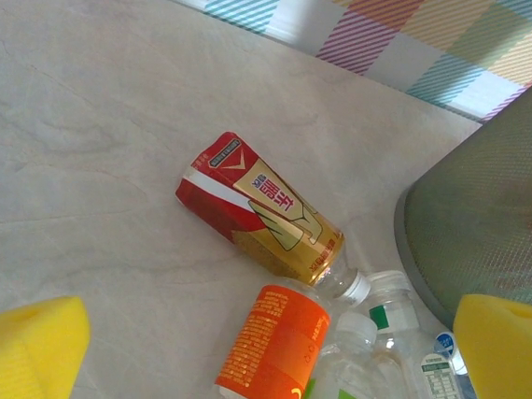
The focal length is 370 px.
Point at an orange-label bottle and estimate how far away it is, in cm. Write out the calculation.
Position in the image: (272, 358)
Endpoints: (241, 330), (313, 365)
Span in the image = √((313 - 241)² + (365 - 330)²) = 80 px
True span ≈ 5.4 cm
Distance = focal length × true span / span in the image = 370 × 5.4 / 80 = 25.0 cm
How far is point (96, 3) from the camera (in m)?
0.412
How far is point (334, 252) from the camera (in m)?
0.292
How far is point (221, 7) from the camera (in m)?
0.484
